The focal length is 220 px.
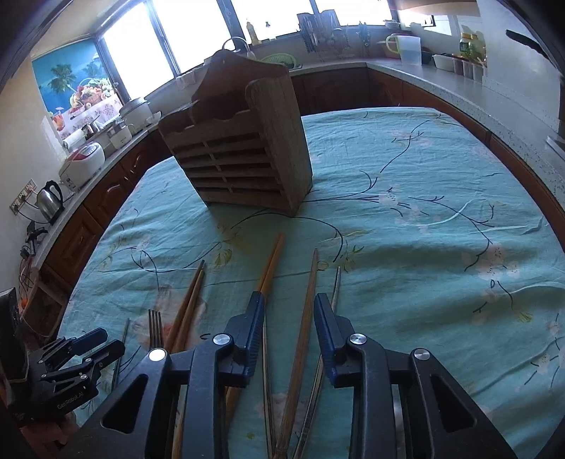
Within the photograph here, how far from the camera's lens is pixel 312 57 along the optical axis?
3.439 feet

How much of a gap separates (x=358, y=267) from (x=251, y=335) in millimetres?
109

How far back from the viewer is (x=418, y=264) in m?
0.149

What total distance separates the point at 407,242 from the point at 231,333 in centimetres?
15.2

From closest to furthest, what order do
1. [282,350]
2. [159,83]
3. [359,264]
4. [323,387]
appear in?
[323,387] < [282,350] < [359,264] < [159,83]

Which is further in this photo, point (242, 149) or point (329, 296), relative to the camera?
point (242, 149)

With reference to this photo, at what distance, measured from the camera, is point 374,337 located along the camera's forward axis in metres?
0.128

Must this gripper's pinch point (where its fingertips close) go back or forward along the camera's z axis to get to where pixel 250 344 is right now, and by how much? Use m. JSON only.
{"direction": "back", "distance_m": 0.050}

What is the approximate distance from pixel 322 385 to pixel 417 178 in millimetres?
231

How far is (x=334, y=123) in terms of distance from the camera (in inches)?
13.94

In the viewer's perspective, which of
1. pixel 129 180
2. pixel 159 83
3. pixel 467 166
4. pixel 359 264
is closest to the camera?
pixel 359 264

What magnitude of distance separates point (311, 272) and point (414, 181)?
0.159 metres

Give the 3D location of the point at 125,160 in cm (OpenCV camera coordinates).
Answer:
(-97.1, -49.2, 96.9)

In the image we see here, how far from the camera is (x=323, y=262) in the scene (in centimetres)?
17.9

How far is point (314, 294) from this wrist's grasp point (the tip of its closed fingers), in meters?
0.038

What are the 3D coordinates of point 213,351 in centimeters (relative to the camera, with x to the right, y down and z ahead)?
(-2.7, 4.1, 7.1)

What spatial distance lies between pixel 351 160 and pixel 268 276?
0.189m

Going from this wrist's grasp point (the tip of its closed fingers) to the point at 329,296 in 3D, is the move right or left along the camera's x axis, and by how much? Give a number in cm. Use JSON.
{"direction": "right", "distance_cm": 3.1}

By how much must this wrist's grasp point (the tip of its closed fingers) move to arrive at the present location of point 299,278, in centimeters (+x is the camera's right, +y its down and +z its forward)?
(0.9, -0.7, 4.6)

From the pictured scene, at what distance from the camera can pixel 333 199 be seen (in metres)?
0.225

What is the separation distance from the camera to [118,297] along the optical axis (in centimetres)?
21.9

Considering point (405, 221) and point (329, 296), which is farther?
point (405, 221)

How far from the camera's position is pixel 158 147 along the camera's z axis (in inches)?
47.93

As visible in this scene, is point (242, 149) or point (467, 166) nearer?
point (242, 149)

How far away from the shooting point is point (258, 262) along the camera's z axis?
0.198m

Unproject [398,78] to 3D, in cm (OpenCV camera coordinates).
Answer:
(38.9, -57.1, 52.4)

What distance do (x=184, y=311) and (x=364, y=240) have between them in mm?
176
